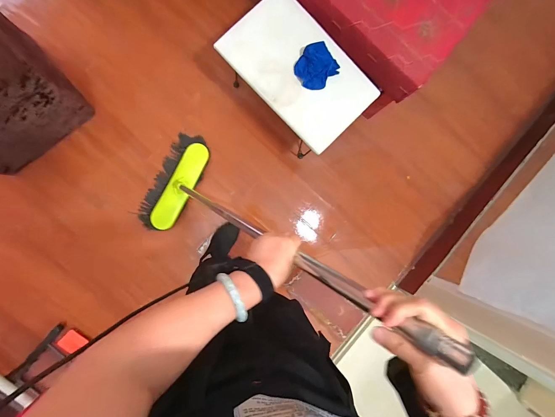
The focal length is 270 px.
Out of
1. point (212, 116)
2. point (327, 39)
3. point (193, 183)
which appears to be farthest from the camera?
point (212, 116)

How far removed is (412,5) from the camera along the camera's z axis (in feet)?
2.788

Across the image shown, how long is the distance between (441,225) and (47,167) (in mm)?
1814

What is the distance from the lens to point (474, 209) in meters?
1.156

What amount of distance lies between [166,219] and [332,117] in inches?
28.95

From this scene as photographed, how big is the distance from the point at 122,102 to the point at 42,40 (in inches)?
13.79

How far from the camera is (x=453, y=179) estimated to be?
136.6 centimetres

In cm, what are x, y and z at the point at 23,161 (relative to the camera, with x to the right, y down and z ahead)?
(-106.1, -19.7, 114.2)

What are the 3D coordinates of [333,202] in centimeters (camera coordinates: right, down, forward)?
(25.9, -2.8, 127.2)

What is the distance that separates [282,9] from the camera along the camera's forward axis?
2.861 feet

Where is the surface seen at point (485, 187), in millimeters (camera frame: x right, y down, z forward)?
(920, -92, 1209)

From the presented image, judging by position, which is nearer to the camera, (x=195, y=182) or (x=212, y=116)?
(x=195, y=182)

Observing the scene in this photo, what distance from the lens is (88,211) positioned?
1247mm

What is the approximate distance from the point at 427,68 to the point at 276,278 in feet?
2.790

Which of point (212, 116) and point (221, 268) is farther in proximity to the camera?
point (212, 116)

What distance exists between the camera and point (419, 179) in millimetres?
1327

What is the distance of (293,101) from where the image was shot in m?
0.881

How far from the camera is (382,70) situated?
0.897 m

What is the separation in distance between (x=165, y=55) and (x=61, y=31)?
40.3cm

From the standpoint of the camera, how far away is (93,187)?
4.061 feet

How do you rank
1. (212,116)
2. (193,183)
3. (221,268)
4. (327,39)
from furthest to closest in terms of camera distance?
(212,116)
(193,183)
(327,39)
(221,268)

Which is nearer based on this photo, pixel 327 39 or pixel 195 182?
pixel 327 39

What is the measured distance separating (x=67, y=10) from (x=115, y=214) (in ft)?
2.856
